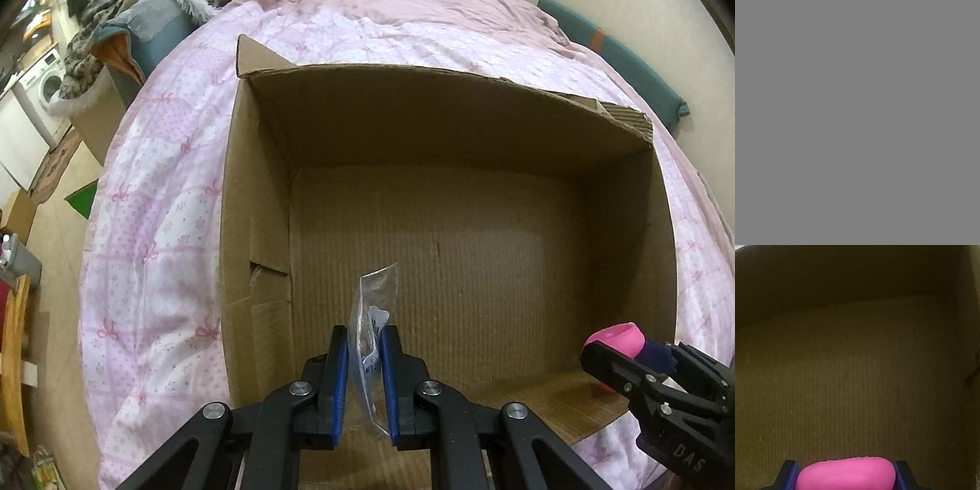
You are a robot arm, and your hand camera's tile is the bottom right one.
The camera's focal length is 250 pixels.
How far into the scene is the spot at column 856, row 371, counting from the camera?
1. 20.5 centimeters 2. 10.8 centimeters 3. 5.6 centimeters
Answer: 1
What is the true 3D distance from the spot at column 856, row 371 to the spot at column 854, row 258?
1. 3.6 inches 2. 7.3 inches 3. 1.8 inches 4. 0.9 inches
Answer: 1
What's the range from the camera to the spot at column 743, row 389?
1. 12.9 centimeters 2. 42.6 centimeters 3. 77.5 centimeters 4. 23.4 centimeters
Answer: 4
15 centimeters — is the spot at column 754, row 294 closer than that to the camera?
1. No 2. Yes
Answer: 1
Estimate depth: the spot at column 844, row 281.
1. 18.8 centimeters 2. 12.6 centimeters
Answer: 1
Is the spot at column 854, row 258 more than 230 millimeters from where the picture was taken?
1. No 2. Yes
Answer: 1
